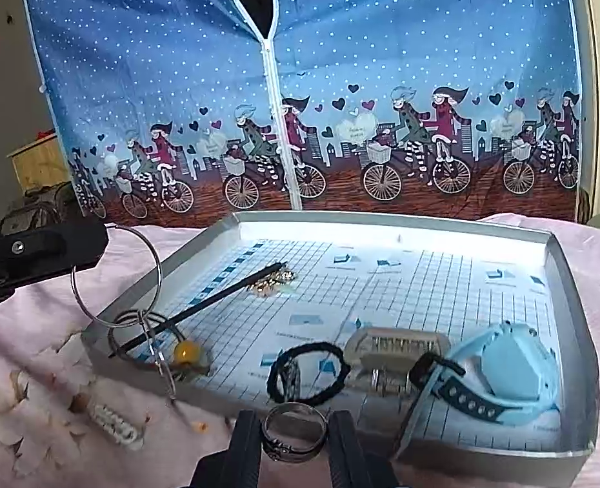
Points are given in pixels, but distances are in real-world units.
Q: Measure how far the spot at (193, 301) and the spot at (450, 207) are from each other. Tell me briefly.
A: Roughly 77.6 cm.
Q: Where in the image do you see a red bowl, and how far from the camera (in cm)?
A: I can't answer that: there isn't a red bowl in the photo.
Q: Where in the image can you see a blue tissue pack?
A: I can't find the blue tissue pack in this picture.
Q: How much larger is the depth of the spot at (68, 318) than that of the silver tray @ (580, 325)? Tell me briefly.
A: Approximately 14.4 cm.
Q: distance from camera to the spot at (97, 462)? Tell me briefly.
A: Depth: 19.8 cm.
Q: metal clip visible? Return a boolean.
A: True
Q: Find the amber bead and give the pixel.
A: (188, 351)
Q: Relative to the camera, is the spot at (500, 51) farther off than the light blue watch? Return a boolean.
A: True
